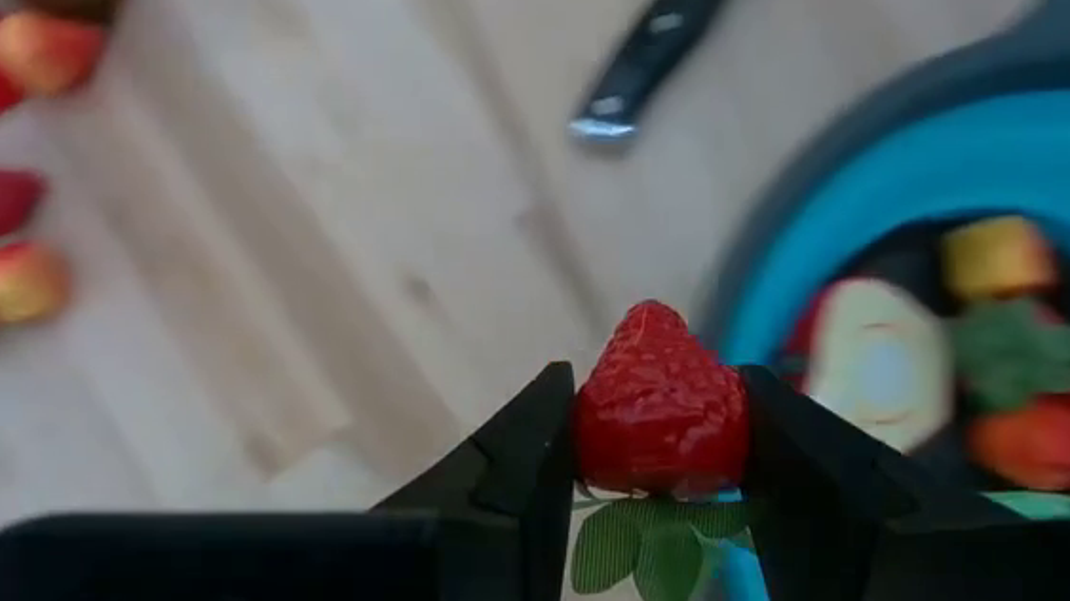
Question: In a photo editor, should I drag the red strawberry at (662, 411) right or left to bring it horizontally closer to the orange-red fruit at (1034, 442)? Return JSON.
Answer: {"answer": "right"}

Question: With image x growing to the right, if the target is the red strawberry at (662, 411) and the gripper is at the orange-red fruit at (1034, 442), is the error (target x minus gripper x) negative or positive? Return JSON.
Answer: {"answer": "negative"}

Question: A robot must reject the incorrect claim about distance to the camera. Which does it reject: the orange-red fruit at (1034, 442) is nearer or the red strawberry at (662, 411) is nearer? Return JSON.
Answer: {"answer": "the orange-red fruit is nearer"}

